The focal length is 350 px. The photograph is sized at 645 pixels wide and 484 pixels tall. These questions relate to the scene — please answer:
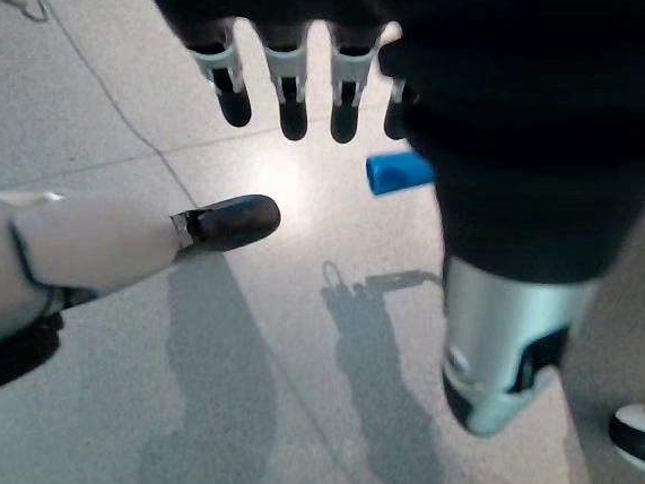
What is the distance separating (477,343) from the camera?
0.343 feet

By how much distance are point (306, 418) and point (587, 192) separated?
0.489 meters

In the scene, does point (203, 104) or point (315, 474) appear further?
point (203, 104)

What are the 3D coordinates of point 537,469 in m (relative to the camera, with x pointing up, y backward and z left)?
(-0.306, -0.458, -0.288)

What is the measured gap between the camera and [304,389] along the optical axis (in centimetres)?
48.8

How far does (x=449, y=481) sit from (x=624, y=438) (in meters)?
0.228

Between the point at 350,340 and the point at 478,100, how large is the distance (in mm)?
465

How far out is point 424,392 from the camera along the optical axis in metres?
0.476

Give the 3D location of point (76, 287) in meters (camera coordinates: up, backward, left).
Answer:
(-0.031, -0.245, 0.167)

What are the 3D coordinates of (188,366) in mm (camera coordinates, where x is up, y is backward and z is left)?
(-177, -502, 190)

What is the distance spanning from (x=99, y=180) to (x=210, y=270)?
0.214m

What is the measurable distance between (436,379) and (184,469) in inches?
14.21

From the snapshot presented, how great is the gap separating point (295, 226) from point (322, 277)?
0.089m

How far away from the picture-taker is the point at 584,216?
0.230 feet

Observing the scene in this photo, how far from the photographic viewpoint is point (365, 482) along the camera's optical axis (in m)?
0.451

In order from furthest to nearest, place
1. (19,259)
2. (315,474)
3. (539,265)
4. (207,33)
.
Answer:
(315,474) > (19,259) > (207,33) > (539,265)

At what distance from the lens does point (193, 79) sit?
1.905ft

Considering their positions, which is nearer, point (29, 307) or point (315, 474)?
point (29, 307)

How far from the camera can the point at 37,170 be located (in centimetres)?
54.4

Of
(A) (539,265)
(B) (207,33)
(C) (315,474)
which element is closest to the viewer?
(A) (539,265)

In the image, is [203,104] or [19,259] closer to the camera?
[19,259]

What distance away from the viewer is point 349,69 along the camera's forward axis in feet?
0.504

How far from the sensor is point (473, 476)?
45.5 cm
